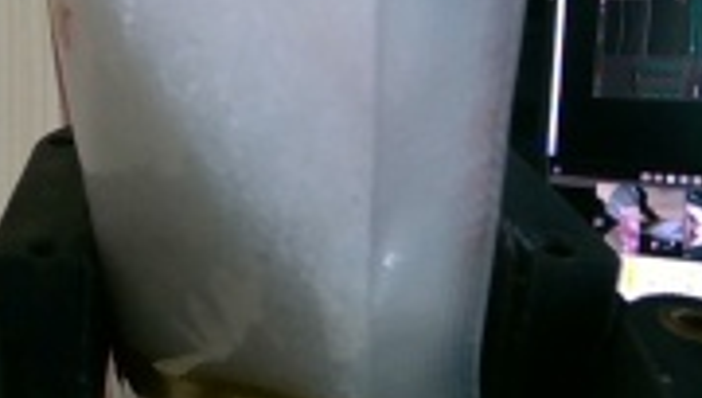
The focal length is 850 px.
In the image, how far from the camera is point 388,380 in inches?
2.94

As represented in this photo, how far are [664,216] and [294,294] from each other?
1.620 metres

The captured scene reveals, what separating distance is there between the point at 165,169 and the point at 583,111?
1.587 metres

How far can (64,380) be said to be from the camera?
0.245 ft

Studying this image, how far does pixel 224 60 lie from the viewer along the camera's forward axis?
2.55 inches

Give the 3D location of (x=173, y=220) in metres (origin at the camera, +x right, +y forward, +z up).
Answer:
(-0.015, 0.072, -0.002)

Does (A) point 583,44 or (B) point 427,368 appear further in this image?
(A) point 583,44

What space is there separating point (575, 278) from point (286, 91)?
0.032 meters

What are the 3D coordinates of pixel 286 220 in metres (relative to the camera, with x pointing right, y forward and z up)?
(-0.005, 0.069, -0.002)

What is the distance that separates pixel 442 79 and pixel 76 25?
3.0 centimetres

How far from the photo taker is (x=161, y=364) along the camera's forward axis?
7.9cm

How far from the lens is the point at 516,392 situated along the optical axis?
0.274ft

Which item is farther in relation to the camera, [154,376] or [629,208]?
[629,208]

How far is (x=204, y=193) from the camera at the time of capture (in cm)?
6.9

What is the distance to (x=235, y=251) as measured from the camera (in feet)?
0.233

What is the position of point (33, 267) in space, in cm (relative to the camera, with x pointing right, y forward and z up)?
(-2.8, 7.1, -0.6)

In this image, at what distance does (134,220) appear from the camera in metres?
0.074

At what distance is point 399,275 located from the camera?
0.072 metres

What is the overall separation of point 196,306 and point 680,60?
1599 mm

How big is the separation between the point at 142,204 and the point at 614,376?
0.043m
